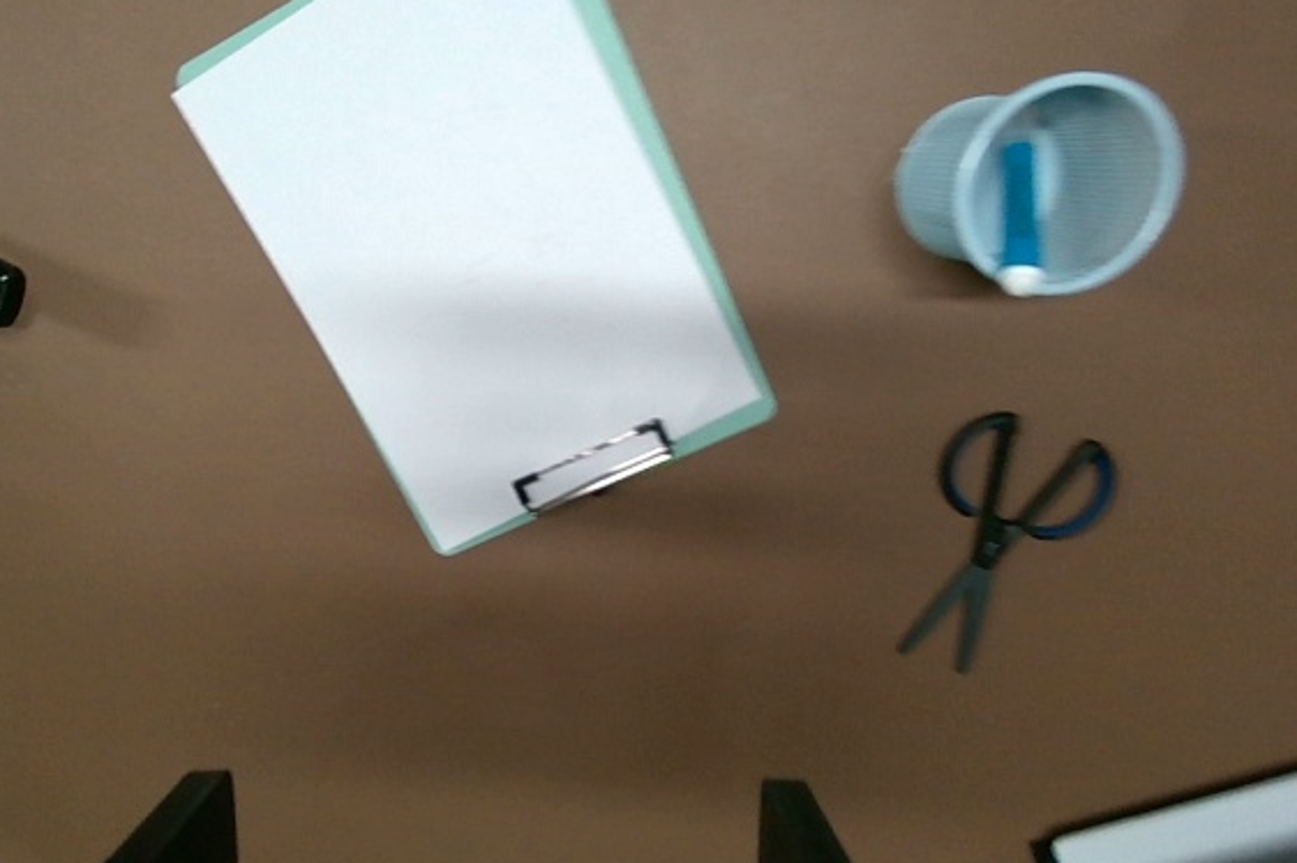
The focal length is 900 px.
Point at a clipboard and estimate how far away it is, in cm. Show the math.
Position in the image: (432, 137)
Opposite edges: (297, 303), (664, 140)
Span in pixels = sqrt((664 - 297)**2 + (303 - 140)**2) = 402 px
Actual span ~ 22.3 cm
Depth = focal length * actual span / span in pixels = 900 * 22.3 / 402 = 49.9 cm
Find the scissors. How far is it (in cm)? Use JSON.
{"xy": [998, 529], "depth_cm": 52.2}
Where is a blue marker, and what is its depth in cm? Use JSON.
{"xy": [1023, 273], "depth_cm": 36.9}
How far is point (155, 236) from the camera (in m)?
0.506
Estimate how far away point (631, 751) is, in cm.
58.9
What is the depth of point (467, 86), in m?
0.468
